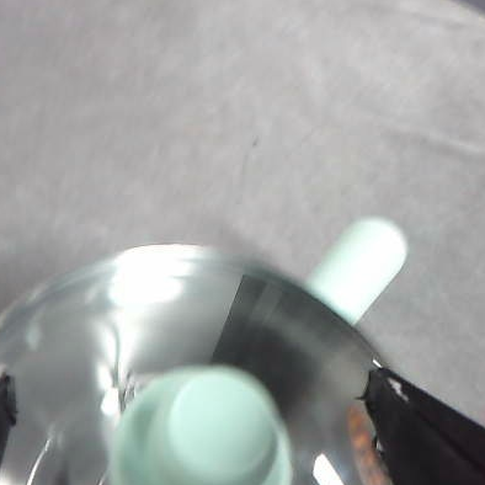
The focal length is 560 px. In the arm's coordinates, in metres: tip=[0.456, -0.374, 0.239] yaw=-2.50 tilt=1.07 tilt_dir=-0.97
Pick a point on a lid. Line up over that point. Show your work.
Lid: pixel (86, 345)
Spot straight below the gripper: (191, 417)
Gap right in the image: about -0.034 m
Gap up in the image: about 0.045 m
Image right, in the arm's axes = (cos(yaw), sin(yaw)) = (cos(-2.50), sin(-2.50)) = (-0.801, -0.598)
Image up, in the arm's axes = (-sin(yaw), cos(yaw)) = (0.598, -0.801)
Move = gap right * image right + gap up * image up = -0.034 * (-0.801, -0.598) + 0.045 * (0.598, -0.801) = (0.054, -0.016) m
Goal = tip + move = (0.456, -0.374) + (0.054, -0.016) = (0.510, -0.390) m
Distance to move = sqrt(0.054^2 + (-0.016)^2) = 0.056 m
Lined up before the move (within 0.02 m)? 0.056 >= 0.02, so no
